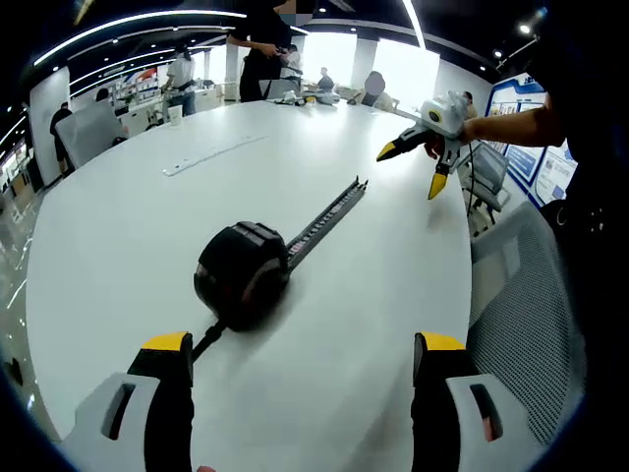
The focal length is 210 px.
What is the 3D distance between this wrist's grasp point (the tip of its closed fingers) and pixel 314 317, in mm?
83

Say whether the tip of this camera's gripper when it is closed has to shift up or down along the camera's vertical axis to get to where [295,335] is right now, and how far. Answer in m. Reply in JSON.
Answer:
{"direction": "down", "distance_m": 0.031}

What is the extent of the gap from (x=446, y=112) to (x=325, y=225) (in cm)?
27.9

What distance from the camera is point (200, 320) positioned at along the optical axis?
17.3 cm

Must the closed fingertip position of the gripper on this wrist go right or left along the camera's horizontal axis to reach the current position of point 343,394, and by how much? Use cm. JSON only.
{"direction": "right", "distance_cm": 2.7}

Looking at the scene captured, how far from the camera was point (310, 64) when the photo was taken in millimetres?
4188

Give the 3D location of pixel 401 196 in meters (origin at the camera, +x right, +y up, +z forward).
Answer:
(0.192, 0.093, 0.398)

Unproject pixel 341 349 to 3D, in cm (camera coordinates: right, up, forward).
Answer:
(3.0, -10.5, 17.8)

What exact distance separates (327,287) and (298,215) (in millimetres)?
125

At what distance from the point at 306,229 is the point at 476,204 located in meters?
2.78

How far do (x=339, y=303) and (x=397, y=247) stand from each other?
13.4cm

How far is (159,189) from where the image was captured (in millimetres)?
318

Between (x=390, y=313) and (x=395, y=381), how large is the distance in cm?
7.9

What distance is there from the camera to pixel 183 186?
33.0 centimetres

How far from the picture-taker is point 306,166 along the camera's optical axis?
0.43m

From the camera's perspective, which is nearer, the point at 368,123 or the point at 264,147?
the point at 264,147

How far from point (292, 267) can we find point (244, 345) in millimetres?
101

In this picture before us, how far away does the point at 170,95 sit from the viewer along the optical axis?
1.64 meters

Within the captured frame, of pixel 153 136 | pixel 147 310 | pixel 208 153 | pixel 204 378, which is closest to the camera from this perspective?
pixel 204 378

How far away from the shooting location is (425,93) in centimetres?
378.2

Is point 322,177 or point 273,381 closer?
point 273,381

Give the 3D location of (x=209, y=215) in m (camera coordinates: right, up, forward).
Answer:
(-0.148, 0.037, 0.280)

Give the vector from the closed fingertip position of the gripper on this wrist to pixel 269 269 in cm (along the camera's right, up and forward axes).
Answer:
(-3.5, 3.5, 4.4)

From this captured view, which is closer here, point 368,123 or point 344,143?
point 344,143

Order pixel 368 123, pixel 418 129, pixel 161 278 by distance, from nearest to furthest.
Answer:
pixel 161 278 < pixel 418 129 < pixel 368 123

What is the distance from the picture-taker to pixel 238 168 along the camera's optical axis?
392 mm

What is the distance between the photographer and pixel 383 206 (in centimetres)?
35.8
